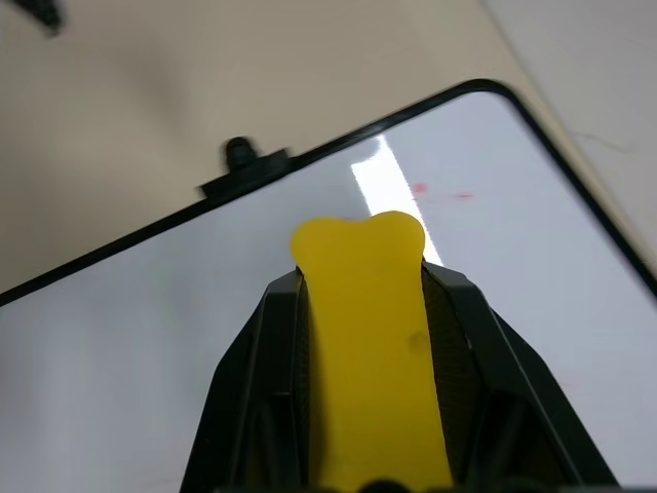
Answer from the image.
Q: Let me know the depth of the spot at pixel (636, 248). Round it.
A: I'd say 11cm.
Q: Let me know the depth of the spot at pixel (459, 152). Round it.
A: I'd say 12cm.
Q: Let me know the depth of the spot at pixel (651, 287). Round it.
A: I'd say 10cm.
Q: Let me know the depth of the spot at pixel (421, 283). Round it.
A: I'd say 9cm.
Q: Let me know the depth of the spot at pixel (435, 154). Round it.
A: I'd say 13cm.
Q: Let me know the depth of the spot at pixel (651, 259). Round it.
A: I'd say 11cm.
